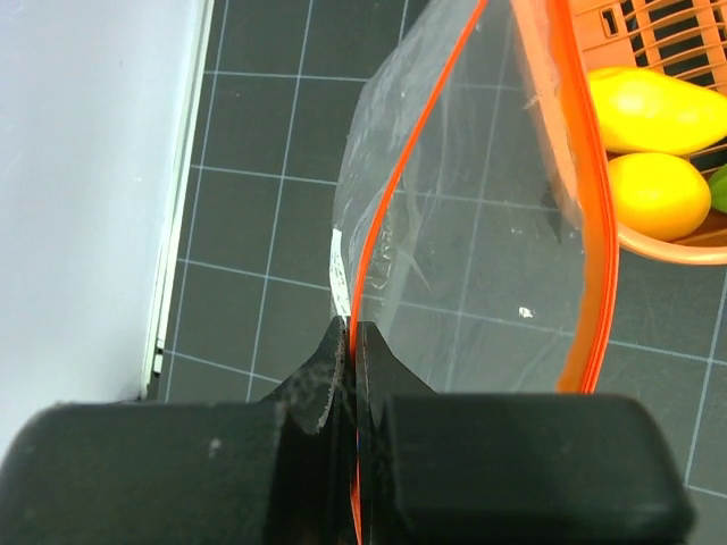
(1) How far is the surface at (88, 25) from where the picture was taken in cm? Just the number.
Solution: 41.7
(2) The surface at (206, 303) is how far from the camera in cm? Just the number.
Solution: 50.4
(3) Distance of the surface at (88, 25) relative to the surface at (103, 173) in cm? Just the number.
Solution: 13.7
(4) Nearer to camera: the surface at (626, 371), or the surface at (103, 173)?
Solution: surface at (626, 371)
